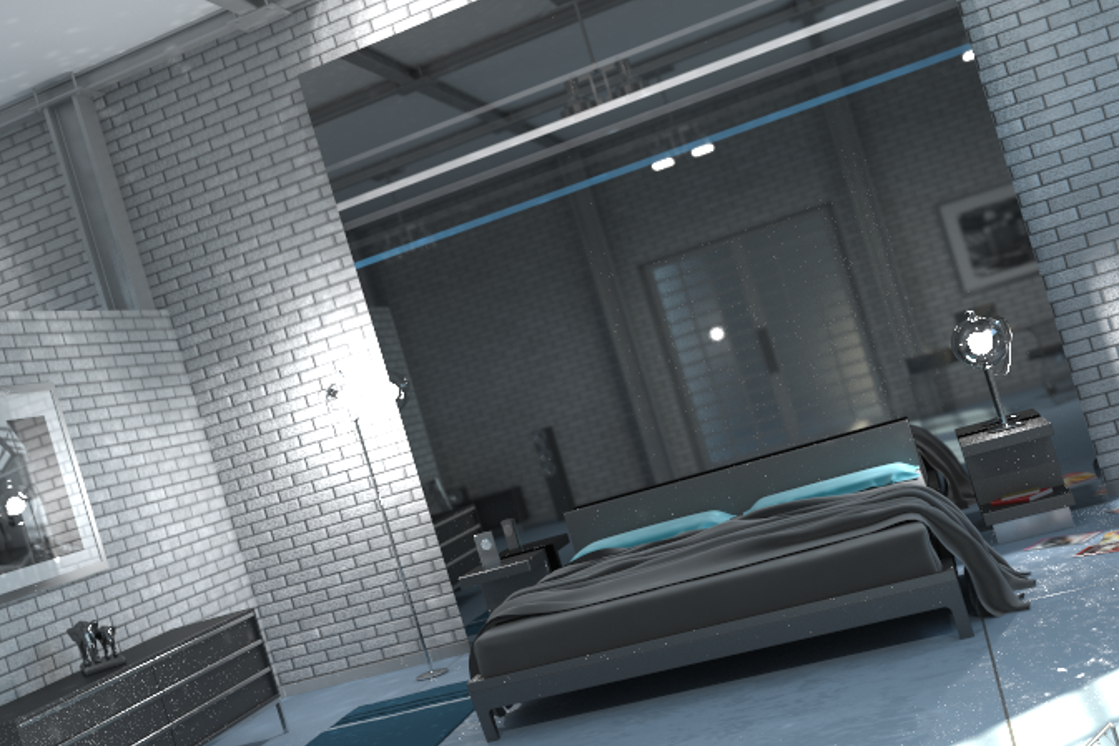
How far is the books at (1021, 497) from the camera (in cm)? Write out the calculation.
Opposite edges: (989, 505), (1053, 490)
Real size ≈ 31.6 cm
Size in pixels = √((1053 − 989)² + (505 − 490)²) = 66 px
Focal length ≈ 1470 px
Depth = focal length × real size / size in pixels = 1470 × 31.6 / 66 = 703.8 cm
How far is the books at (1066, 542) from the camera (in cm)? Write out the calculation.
Opposite edges: (1025, 547), (1101, 535)
Real size ≈ 34.4 cm
Size in pixels = √((1101 − 1025)² + (547 − 535)²) = 77 px
Depth = focal length × real size / size in pixels = 1470 × 34.4 / 77 = 656.7 cm
